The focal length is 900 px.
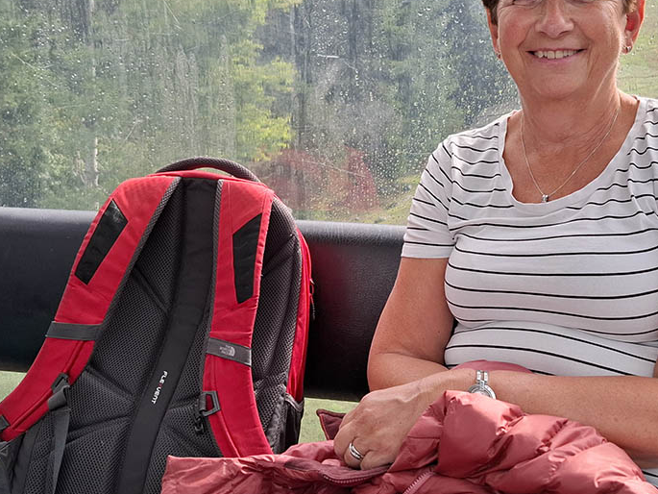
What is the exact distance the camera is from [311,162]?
92.9 inches

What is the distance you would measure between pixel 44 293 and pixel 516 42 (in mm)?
1258

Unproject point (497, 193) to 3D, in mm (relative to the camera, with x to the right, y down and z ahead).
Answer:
(277, -87, 1469)

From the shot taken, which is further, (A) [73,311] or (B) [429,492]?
(A) [73,311]

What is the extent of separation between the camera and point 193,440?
5.45 feet

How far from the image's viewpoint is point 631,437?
1.17 m

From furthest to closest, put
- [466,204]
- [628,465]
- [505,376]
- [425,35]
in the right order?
[425,35]
[466,204]
[505,376]
[628,465]

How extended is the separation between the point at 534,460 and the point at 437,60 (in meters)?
1.34

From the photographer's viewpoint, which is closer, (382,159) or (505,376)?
(505,376)

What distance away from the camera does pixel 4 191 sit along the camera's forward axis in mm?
2683

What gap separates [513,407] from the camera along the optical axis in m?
1.14

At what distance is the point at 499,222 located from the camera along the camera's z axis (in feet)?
4.73

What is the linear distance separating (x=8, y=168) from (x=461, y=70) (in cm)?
135

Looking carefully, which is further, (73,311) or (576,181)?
(73,311)

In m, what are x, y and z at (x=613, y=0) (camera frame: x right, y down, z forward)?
(0.44, -0.38, 1.34)

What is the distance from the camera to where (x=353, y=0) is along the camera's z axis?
2.22 meters

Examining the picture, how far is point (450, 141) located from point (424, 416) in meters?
0.62

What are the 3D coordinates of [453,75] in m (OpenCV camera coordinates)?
(0.30, -0.42, 2.17)

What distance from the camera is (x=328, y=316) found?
6.12 feet

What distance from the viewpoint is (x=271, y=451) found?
64.5 inches

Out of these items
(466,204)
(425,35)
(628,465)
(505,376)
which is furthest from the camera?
(425,35)

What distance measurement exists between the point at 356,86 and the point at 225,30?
384 mm

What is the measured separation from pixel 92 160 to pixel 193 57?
43 cm
